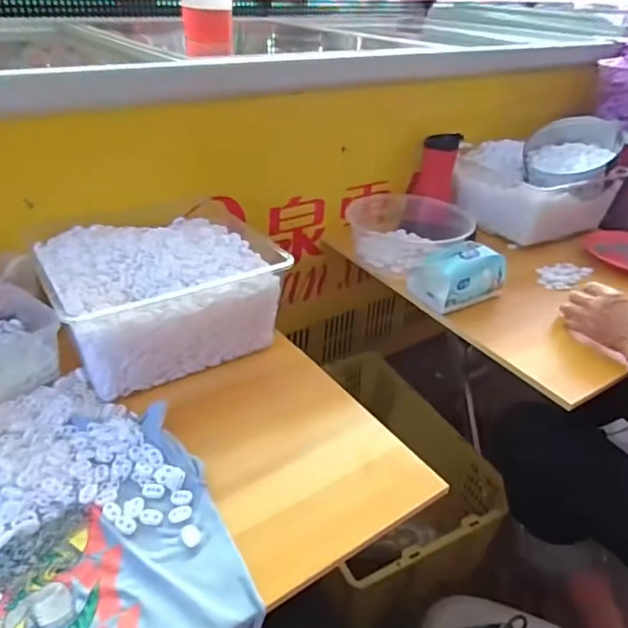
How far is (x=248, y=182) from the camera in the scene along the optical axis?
156.0cm

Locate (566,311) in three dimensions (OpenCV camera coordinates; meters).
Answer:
(0.410, -0.005, 0.832)

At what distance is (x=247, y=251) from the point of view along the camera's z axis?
756 millimetres

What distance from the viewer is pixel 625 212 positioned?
2.119 meters

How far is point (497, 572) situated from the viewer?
100.6cm

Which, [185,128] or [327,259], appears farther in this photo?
[185,128]

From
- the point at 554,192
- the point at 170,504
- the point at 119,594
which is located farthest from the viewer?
the point at 554,192

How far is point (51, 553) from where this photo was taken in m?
0.475

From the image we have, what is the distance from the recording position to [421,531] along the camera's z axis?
1094 mm

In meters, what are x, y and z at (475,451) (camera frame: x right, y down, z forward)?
(0.327, 0.278, 1.033)

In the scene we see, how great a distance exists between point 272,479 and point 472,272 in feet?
1.581

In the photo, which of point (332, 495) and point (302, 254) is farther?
point (302, 254)

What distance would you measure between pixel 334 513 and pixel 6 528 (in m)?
0.317

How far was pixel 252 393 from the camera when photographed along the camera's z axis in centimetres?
68.8

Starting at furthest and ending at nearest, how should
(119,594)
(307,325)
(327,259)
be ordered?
(307,325) > (327,259) > (119,594)

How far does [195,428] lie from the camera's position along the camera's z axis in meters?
0.623

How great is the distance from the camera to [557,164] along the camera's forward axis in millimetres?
1123

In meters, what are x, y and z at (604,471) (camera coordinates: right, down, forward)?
(0.452, 0.244, 0.798)

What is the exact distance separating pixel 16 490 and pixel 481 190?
3.366 feet

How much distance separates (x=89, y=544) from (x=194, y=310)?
28.3 centimetres

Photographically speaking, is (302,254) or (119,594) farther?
(302,254)

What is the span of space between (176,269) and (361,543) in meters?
0.412

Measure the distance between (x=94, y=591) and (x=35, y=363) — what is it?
0.325 m
